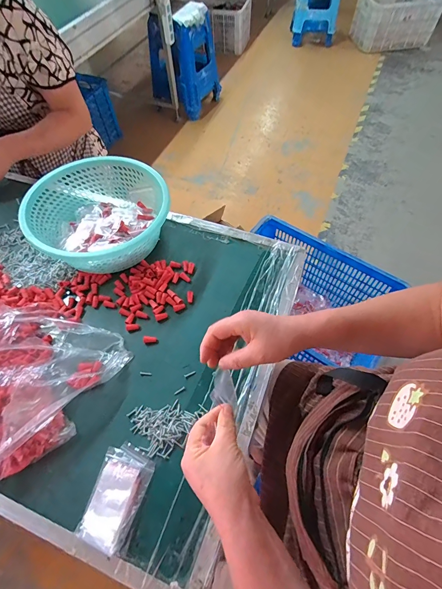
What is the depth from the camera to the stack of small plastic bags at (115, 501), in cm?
43.3
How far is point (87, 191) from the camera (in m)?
0.576
